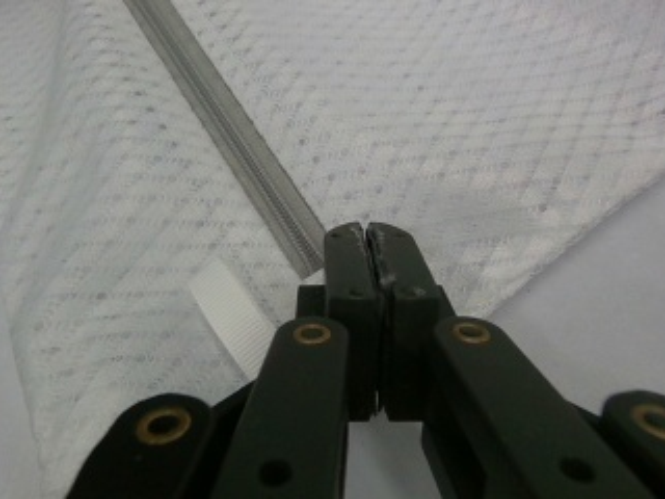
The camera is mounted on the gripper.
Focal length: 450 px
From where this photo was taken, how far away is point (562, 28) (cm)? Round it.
Seen from the camera, point (562, 28) lies at a depth of 14 cm.

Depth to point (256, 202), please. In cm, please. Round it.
The distance between the lens and point (256, 202) is 13 cm.

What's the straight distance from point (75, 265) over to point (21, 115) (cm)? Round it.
The vector from point (75, 265) to point (21, 115) has a length of 9 cm.

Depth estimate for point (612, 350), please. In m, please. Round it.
Looking through the camera, point (612, 350) is about 0.10 m away.

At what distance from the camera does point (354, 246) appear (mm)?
The estimated depth of point (354, 246) from the camera is 89 mm.

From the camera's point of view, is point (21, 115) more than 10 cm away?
yep

